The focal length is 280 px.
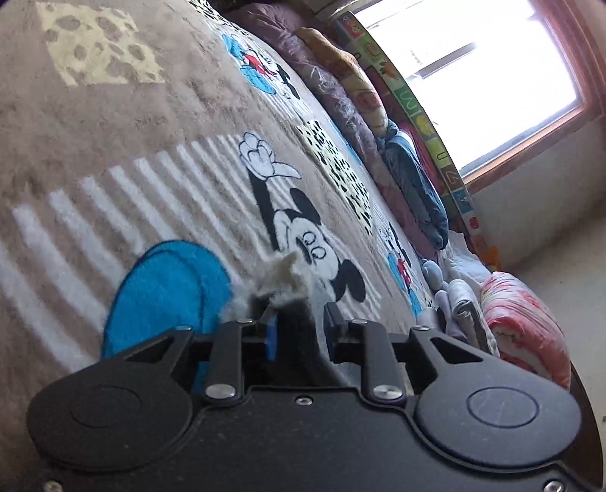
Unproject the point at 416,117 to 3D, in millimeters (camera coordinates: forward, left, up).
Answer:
(1327, -604, 687)

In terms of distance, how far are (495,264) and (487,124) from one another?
3.058 ft

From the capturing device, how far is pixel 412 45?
1222 mm

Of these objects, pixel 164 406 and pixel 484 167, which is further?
pixel 484 167

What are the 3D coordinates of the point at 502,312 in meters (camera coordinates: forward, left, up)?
(0.830, -0.725, -0.247)

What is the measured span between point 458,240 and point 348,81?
1.047 metres

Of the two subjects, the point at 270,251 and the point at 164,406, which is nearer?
the point at 164,406

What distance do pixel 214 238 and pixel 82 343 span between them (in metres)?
0.114

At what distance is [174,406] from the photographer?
0.052 m

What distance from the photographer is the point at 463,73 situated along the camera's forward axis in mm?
1250

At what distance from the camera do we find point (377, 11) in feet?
3.725

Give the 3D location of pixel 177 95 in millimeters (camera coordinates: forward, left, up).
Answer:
(224, 122, 143)

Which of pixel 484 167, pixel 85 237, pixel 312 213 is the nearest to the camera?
pixel 85 237

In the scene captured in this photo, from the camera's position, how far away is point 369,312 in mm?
343

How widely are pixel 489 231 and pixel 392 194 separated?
39.59 inches

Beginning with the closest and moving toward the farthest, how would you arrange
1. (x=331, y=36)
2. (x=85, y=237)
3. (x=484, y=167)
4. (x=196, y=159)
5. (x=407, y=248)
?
(x=85, y=237) → (x=196, y=159) → (x=407, y=248) → (x=331, y=36) → (x=484, y=167)

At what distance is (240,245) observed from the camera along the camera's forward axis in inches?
7.98

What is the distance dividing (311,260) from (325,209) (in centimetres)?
13.7

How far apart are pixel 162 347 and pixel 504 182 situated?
6.257 ft

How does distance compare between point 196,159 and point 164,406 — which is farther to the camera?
point 196,159

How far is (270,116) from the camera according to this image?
0.417 meters

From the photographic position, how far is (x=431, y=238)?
117.1cm

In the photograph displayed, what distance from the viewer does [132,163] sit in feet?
0.480
